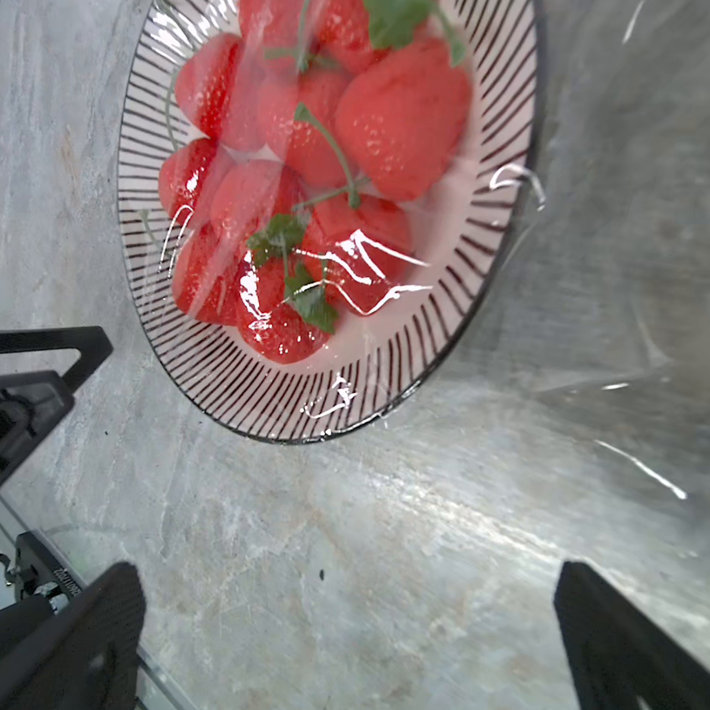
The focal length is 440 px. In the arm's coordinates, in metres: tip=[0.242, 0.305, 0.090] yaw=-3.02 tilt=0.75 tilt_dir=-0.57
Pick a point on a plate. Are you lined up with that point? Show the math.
Plate: pixel (317, 398)
Where the gripper would land, going straight down: (487, 483)
Error right in the picture ~ -0.056 m
Error up in the picture ~ 0.028 m
Picture right, in the arm's axes = (cos(yaw), sin(yaw)) = (cos(-3.02), sin(-3.02)) = (-0.993, -0.121)
Picture up, in the arm's axes = (-sin(yaw), cos(yaw)) = (0.121, -0.993)
Move = error right * picture right + error up * picture up = -0.056 * (-0.993, -0.121) + 0.028 * (0.121, -0.993) = (0.059, -0.021) m
Goal = tip + move = (0.242, 0.305) + (0.059, -0.021) = (0.301, 0.284) m
Length of the move = sqrt(0.059**2 + (-0.021)**2) = 0.063 m
Lined up (within 0.02 m)? 0.063 >= 0.02, so no
